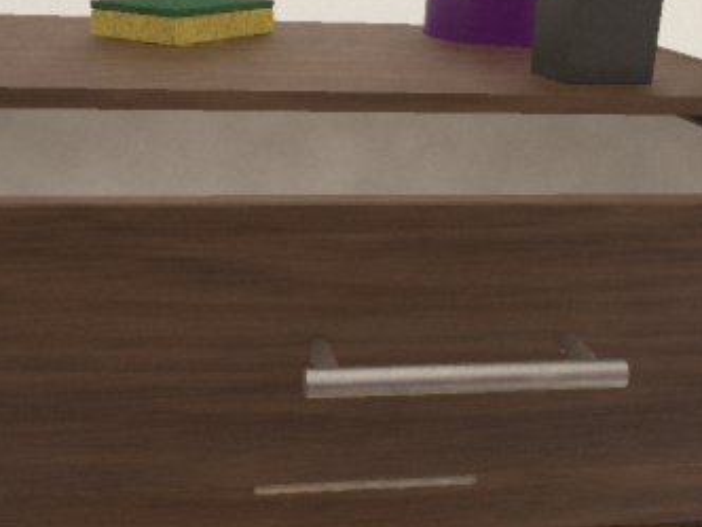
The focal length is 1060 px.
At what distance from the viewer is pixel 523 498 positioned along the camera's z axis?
2.085ft

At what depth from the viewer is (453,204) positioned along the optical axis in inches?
15.80

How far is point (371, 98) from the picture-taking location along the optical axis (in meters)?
0.55

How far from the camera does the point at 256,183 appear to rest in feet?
2.36

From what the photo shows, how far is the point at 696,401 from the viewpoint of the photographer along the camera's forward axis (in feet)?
1.48

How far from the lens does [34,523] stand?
581 mm

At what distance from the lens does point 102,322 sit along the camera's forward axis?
1.281 feet

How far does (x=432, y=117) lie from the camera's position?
28.60 inches

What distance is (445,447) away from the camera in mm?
435
